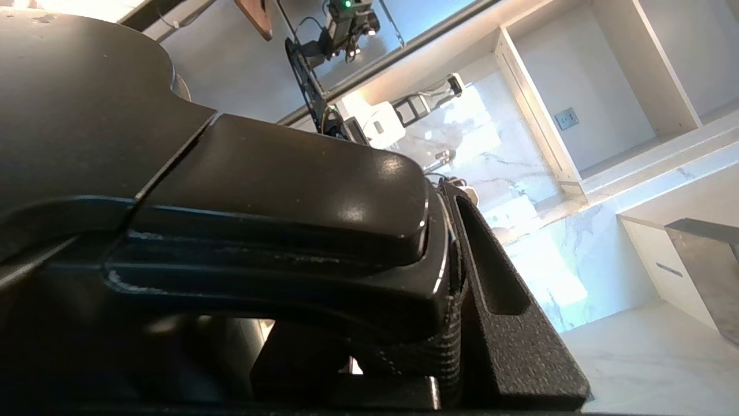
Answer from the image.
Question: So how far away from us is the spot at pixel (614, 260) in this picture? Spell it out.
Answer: Four feet

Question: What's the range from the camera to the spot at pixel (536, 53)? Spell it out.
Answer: Five feet

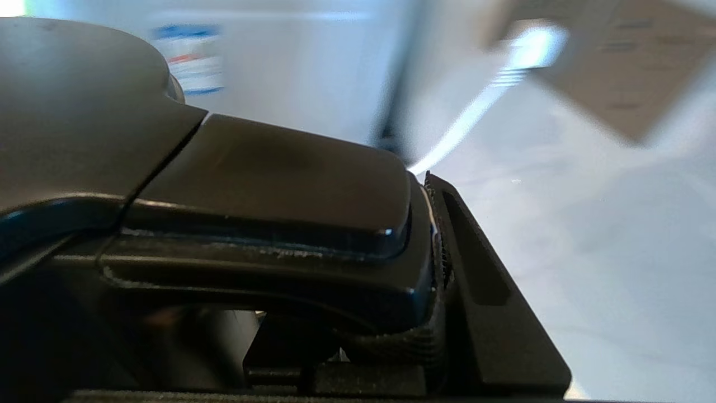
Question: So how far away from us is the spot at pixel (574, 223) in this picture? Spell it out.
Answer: One foot

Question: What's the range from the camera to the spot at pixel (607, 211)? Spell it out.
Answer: One foot

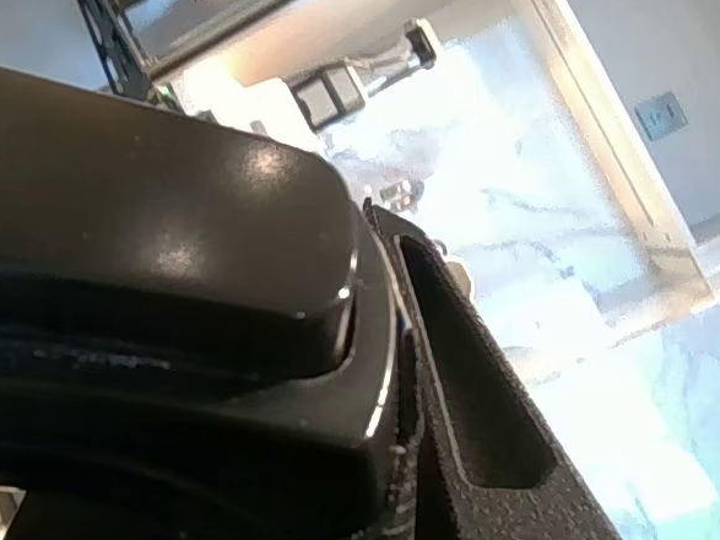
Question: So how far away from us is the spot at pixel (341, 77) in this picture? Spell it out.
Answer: Four feet

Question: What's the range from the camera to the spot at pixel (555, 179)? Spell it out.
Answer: Six feet

